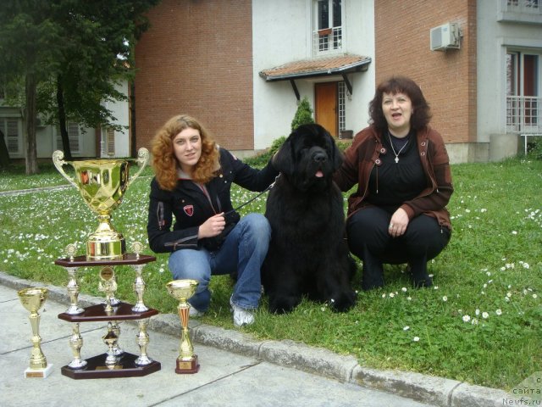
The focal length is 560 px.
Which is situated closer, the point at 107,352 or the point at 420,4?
the point at 107,352

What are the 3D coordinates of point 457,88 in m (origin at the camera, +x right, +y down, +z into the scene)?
(4.95, -3.04, 14.84)

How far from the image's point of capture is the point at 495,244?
17.5ft

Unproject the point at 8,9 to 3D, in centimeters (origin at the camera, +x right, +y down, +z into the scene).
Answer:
(-841, -621, 1797)

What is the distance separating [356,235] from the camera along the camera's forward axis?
413 cm

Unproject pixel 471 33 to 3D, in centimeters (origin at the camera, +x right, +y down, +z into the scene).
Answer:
(515, -436, 1439)

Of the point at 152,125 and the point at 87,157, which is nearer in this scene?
the point at 152,125

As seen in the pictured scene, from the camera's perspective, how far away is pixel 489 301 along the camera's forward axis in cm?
374

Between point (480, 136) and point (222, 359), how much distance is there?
13321 mm

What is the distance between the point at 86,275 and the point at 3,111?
30746 millimetres

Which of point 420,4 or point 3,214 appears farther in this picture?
point 420,4

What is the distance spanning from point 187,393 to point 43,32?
57.8 ft

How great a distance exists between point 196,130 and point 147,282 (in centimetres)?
189

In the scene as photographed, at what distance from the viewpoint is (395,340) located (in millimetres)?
3160

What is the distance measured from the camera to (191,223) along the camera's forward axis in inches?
150

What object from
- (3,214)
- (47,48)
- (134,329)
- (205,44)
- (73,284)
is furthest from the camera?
(205,44)

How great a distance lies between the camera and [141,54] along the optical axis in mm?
22797

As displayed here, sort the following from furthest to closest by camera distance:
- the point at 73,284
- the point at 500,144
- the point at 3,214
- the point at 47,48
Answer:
1. the point at 47,48
2. the point at 500,144
3. the point at 3,214
4. the point at 73,284

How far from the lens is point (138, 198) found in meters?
10.6

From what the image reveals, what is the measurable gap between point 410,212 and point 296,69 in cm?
1678

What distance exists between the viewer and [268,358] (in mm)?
3279

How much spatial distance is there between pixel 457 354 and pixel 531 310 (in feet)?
2.75

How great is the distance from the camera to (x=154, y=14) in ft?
73.8
